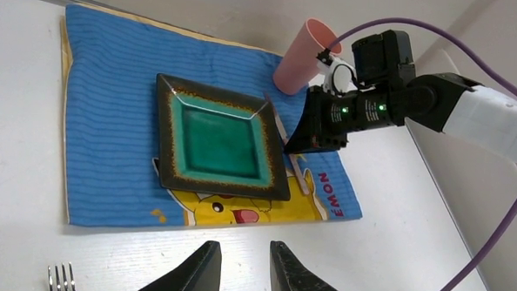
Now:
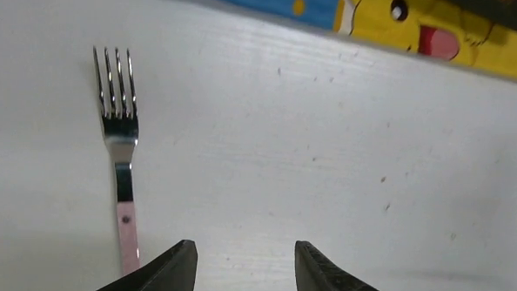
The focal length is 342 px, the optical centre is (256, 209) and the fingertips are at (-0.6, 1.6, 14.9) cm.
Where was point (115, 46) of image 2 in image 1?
[61, 263]
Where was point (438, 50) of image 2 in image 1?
[247, 219]
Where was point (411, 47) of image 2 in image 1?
[232, 222]
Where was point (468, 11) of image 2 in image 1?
[254, 199]
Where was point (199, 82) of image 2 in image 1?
[115, 272]
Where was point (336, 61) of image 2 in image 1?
[194, 240]
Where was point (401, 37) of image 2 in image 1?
[224, 218]
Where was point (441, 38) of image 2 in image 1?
[246, 213]
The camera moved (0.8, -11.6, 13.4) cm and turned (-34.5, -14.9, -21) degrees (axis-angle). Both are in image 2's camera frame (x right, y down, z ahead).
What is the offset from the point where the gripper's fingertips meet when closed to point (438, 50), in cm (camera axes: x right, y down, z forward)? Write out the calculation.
Match in image 1: (247, 219)
Lens distortion: small
Without the rotation = (247, 219) rotated by (34.5, 14.9, 21) degrees = (386, 4)
Parallax in x = 386 - 438 = -52 px
Pixels from centre = 386 - 256 = 130 px
Depth = (focal length · move right - pixels from centre · move ahead) / parallax = (342 · 0.8 - 130 · 13.4) / (-52) = (273.6 - 1742) / (-52) = -1468.4 / (-52) = 28.2 cm
Right of the camera ≈ 15.2 cm
Down from the camera ≈ -13.3 cm
From the fingertips = (right, down, depth) - fingertips = (15.2, -13.3, 28.2) - (-0.6, 1.6, 14.9) = (15.8, -14.9, 13.3) cm
If I closed now, would that point be between the fingertips? no
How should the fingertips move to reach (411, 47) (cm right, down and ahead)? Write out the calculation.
Match in image 1: (232, 222)
Lens distortion: small
Without the rotation = (232, 222) rotated by (34.5, 14.9, 21) degrees = (367, 2)
Parallax in y = 2 - 47 = -45 px
Pixels from centre = 2 - 209 = -207 px
Depth = (focal length · move down - pixels from centre · move ahead) / parallax = (342 · (-11.6) - (-207) · 13.4) / (-45) = (-3967.2 - (-2773.8)) / (-45) = -1193.4 / (-45) = 26.5 cm
Right of the camera ≈ 12.1 cm
Down from the camera ≈ -12.7 cm
From the fingertips = (right, down, depth) - fingertips = (12.1, -12.7, 26.5) - (-0.6, 1.6, 14.9) = (12.7, -14.3, 11.6) cm
If I closed now, would that point be between the fingertips? no
